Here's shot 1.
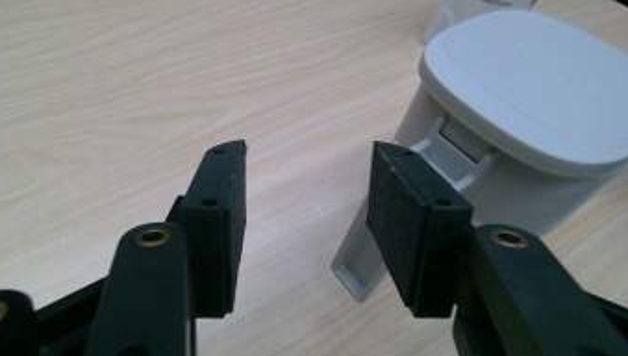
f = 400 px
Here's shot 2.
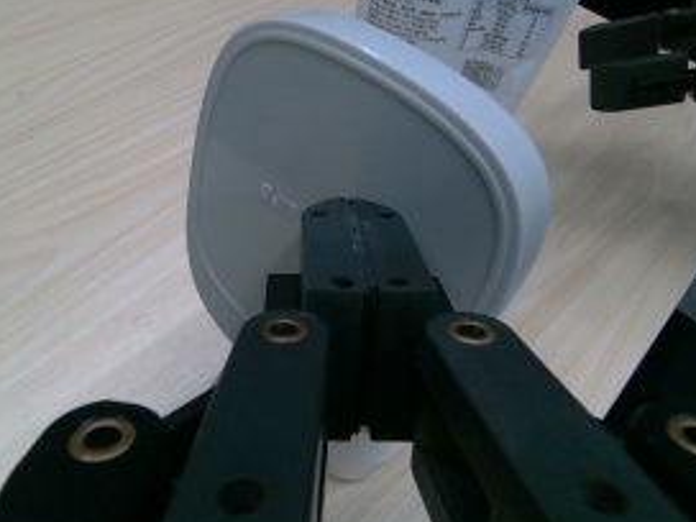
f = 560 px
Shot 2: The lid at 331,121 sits 10.4 cm from the camera.
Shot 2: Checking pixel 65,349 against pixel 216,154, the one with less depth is pixel 216,154.
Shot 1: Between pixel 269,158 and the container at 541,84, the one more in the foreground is the container at 541,84.
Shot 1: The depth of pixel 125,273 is 6.3 cm.
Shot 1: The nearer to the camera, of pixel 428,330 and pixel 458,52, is pixel 458,52.
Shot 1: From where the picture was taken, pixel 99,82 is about 27.3 cm away.
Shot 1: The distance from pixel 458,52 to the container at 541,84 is 2.9 cm.
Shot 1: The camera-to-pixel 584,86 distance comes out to 14.5 cm.
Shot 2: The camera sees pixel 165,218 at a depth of 29.0 cm.
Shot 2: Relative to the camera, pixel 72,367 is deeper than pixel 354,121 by 13.1 cm.
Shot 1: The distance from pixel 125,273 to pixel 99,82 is 25.6 cm.
